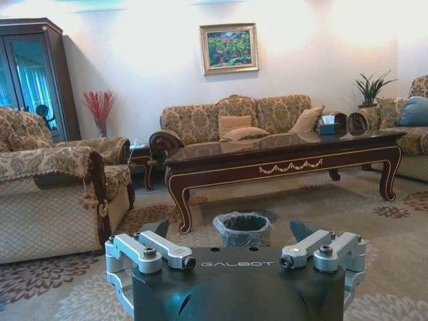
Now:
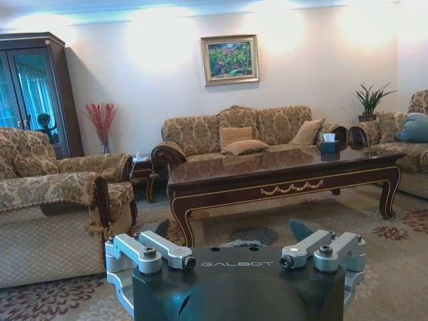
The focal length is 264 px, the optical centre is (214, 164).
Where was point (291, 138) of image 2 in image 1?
[290, 127]
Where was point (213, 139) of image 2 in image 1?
[212, 128]
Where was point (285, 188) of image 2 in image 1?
[284, 166]
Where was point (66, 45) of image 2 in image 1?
[64, 33]
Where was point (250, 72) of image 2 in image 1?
[249, 61]
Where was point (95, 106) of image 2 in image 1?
[93, 94]
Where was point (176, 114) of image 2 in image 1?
[174, 103]
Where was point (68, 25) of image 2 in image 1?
[66, 13]
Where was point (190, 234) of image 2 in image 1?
[187, 215]
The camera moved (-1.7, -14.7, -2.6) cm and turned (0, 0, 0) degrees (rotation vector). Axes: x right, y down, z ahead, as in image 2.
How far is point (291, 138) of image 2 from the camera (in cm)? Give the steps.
In image 1: (290, 127)
Lens distortion: small
With the camera's turn undone = (290, 127) rotated by (0, 0, 0) degrees = (290, 127)
Disparity in y = 127 - 138 = -11 px
Pixels from centre = 127 - 164 = -37 px
Depth = (focal length * move down - pixels from centre * move ahead) / disparity = (264 * (-14.7) - (-37) * (-2.6)) / (-11) = (-3880.8 - 96.2) / (-11) = -3977 / (-11) = 361.5 cm
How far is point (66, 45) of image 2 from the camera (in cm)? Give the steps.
In image 1: (64, 33)
Lens distortion: small
With the camera's turn undone = (64, 33) rotated by (0, 0, 0) degrees = (64, 33)
Disparity in y = 33 - 45 = -12 px
Pixels from centre = 33 - 164 = -131 px
Depth = (focal length * move down - pixels from centre * move ahead) / disparity = (264 * (-14.7) - (-131) * (-2.6)) / (-12) = (-3880.8 - 340.6) / (-12) = -4221.4 / (-12) = 351.8 cm
